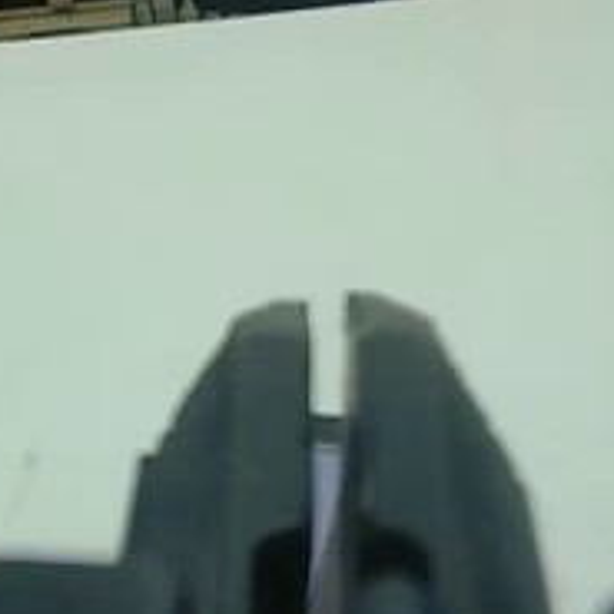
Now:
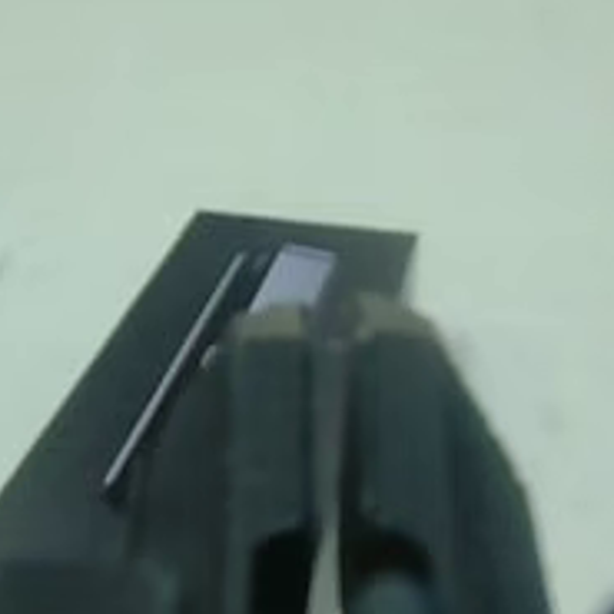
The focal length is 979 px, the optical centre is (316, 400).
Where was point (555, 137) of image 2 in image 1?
[527, 285]
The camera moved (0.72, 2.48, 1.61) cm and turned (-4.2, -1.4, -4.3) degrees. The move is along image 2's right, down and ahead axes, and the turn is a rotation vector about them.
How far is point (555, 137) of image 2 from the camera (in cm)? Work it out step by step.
In image 1: (527, 285)
Lens distortion: small
Without the rotation = (527, 285) rotated by (4.2, 1.4, 4.3) degrees = (565, 228)
Parallax in y = 228 − 137 = 91 px
Pixels from centre = 228 − 400 = -172 px
Depth = (focal length × move down − pixels from centre × move ahead) ÷ parallax = (979 × 2.48 − (-172) × 1.61) ÷ 91 = (2427.92 − (-276.92)) ÷ 91 = 2704.84 ÷ 91 = 29.7 cm
